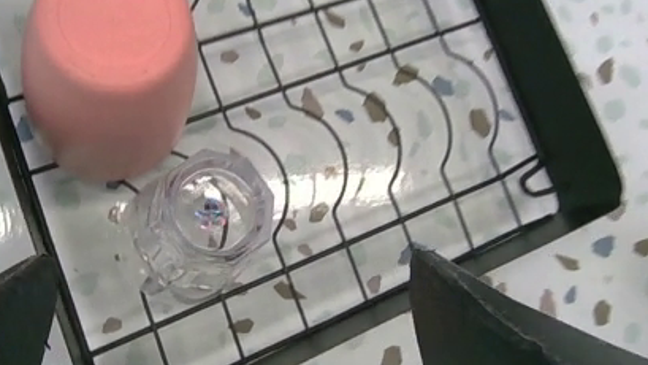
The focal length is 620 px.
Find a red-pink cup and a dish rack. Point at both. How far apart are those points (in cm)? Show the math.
Red-pink cup: at (108, 45), depth ≈ 20.4 cm
Dish rack: at (387, 69), depth ≈ 37.9 cm
Offset across the image ≈ 12.7 cm
Depth offset = 37.9 - 20.4 = 17.5 cm
Total distance = sqrt(offset across the image^2 + depth offset^2) = sqrt(12.7^2 + 17.5^2) = 21.6 cm
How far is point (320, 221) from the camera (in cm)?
34.8
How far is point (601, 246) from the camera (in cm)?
39.1
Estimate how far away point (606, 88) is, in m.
0.419
